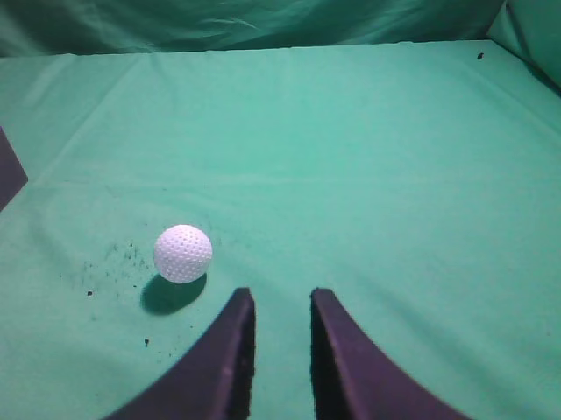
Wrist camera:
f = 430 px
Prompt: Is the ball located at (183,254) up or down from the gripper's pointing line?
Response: down

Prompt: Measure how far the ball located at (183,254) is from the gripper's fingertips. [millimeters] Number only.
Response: 165

